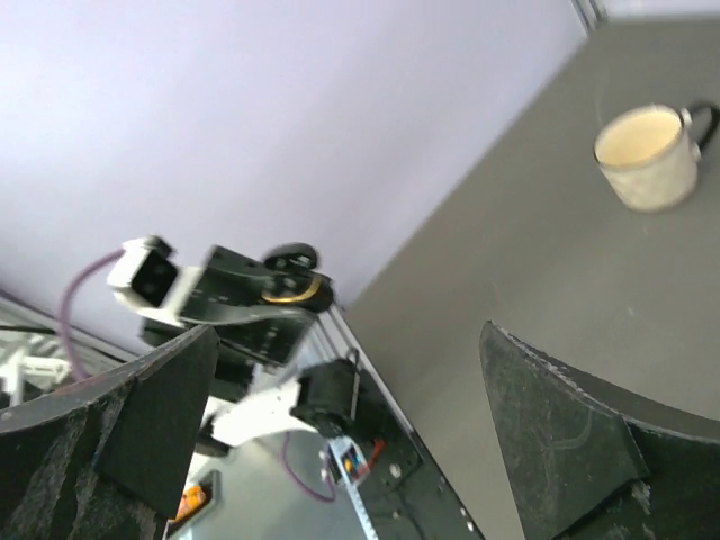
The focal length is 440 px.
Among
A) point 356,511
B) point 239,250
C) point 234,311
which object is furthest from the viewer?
point 239,250

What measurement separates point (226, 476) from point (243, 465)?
0.165ft

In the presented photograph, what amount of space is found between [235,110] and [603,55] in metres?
0.608

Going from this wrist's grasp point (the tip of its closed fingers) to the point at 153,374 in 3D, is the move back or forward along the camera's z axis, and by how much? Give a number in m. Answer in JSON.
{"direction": "back", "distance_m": 0.048}

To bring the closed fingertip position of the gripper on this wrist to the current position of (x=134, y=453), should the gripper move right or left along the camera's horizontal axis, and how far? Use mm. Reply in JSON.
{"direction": "left", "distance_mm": 44}

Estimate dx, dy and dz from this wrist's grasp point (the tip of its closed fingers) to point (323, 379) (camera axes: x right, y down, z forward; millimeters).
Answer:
(-42, 114, 410)

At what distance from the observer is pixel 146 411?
0.098 meters

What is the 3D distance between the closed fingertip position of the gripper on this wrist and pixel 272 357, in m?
0.228

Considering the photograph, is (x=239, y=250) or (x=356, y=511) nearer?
(x=356, y=511)

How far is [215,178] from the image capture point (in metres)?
0.706

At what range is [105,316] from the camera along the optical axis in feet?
2.456

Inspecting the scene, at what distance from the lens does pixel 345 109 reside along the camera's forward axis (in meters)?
0.732

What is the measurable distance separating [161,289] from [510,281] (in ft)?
1.475

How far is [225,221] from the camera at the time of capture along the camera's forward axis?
743mm

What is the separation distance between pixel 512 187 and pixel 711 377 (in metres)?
0.394

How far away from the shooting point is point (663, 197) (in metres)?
0.498

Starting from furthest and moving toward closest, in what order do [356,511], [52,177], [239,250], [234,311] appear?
1. [239,250]
2. [52,177]
3. [356,511]
4. [234,311]

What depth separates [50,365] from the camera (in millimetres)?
702

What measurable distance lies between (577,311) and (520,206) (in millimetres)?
212

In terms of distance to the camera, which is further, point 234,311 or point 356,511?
point 356,511

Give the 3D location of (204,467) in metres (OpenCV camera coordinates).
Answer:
(-0.313, 0.390, 0.881)

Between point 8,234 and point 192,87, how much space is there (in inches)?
13.61

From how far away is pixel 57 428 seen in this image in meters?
0.069

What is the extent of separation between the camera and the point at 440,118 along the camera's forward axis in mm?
802

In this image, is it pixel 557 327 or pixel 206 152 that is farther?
pixel 206 152

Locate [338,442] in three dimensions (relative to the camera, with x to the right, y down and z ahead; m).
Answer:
(-0.033, 0.258, 0.672)

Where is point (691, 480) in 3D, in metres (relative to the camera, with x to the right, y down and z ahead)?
(0.044, 0.027, 0.057)
